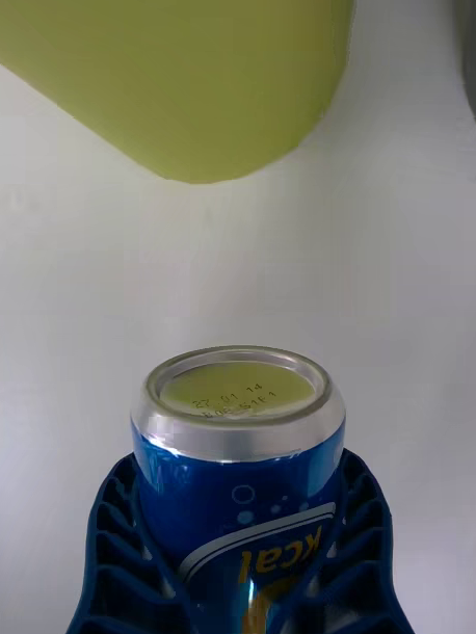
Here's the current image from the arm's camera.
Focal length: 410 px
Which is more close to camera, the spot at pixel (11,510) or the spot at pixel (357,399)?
The spot at pixel (357,399).
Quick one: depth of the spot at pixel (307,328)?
8.4 inches.
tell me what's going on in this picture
a blue gripper is holding an upside-down blue and silver drink item over a pale surface, with a big light green object at the top and a bit of something gray at the right edge.
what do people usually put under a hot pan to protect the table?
a trivet
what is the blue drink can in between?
the gripper's blue fingers
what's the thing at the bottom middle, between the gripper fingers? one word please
can
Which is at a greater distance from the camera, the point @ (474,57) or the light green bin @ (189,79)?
The point @ (474,57).
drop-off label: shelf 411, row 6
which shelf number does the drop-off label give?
shelf 411
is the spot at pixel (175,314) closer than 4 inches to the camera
Nope.
